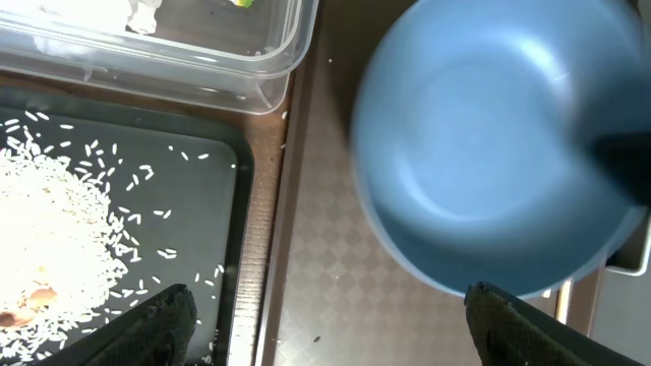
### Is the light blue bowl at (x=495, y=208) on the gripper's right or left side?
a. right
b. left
a. right

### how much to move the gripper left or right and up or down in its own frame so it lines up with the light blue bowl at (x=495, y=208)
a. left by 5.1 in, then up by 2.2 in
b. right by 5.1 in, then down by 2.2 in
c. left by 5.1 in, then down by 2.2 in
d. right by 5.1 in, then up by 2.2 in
b. right by 5.1 in, then down by 2.2 in

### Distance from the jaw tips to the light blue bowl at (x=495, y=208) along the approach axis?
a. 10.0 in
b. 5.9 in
b. 5.9 in

